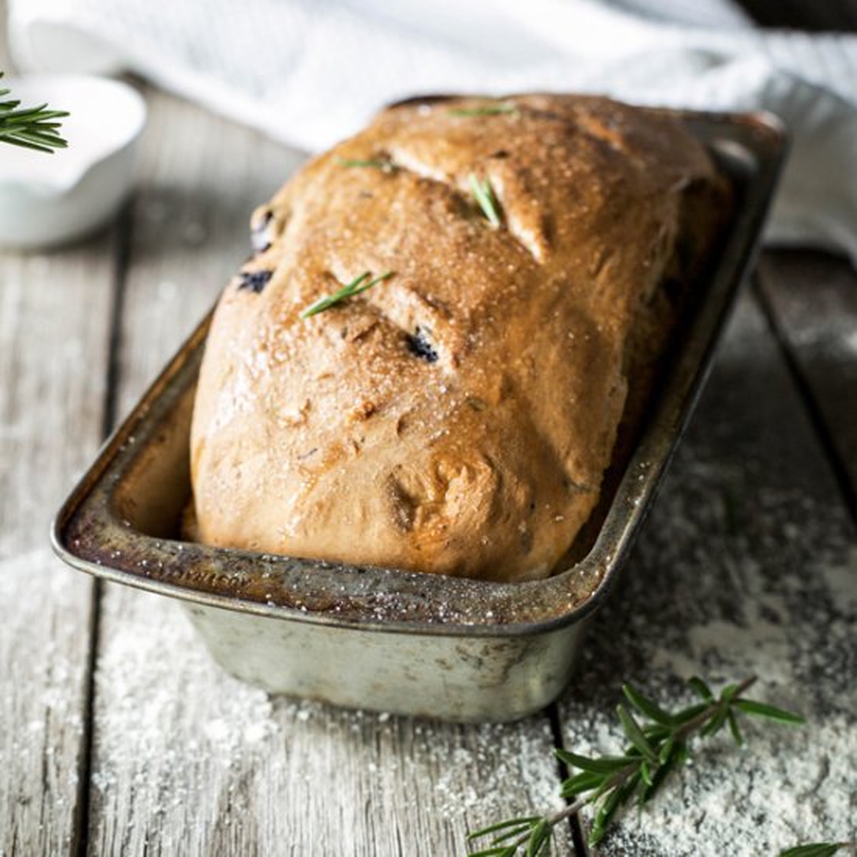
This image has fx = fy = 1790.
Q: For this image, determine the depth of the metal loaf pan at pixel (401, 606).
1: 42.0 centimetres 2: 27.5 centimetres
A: 1
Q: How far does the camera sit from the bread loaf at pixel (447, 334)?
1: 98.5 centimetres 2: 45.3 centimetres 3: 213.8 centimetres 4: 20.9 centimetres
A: 2
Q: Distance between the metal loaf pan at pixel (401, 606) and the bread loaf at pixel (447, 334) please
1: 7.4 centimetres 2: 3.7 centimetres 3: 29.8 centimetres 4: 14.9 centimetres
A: 1
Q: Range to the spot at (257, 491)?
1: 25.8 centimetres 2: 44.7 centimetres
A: 2
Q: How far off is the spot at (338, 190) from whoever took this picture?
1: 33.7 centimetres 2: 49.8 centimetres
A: 2
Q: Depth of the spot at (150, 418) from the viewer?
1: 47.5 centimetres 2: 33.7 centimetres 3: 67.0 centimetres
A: 1
